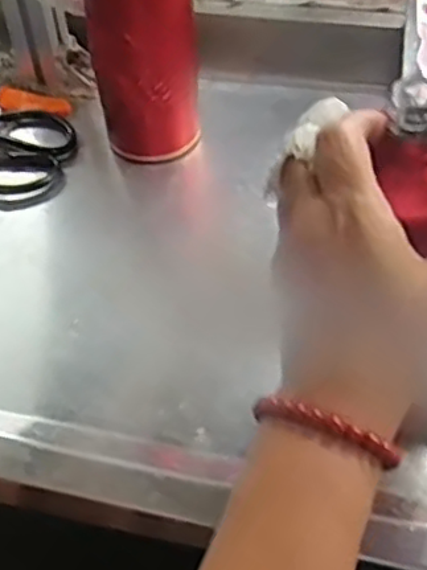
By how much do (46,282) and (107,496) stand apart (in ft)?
0.594

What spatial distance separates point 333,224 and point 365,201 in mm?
16

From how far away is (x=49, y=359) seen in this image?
0.519 metres

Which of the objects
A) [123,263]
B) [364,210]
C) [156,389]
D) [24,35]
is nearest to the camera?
[364,210]

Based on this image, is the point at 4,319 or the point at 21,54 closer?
the point at 4,319

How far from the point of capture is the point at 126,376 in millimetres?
509

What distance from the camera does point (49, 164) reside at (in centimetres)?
63.3

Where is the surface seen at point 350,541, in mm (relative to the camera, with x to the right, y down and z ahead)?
(52, 98, 306)

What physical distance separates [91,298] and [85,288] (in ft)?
0.035

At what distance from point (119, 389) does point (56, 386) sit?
1.68 inches

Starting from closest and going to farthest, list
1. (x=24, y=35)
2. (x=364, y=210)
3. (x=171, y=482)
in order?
(x=364, y=210) < (x=171, y=482) < (x=24, y=35)

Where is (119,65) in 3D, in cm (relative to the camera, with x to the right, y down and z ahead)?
(-7.3, -17.0, 57.2)

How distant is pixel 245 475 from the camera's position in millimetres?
311

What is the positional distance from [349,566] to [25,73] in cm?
55.4

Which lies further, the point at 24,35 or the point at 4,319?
the point at 24,35

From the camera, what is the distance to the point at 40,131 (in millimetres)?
670

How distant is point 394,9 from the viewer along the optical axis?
72.3 cm

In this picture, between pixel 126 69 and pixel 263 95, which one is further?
pixel 263 95

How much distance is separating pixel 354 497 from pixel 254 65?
1.812ft

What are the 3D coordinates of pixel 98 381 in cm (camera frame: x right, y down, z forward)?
(-7.7, 6.4, 50.6)

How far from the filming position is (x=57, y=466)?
459mm

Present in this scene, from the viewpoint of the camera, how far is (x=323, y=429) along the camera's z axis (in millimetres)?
309
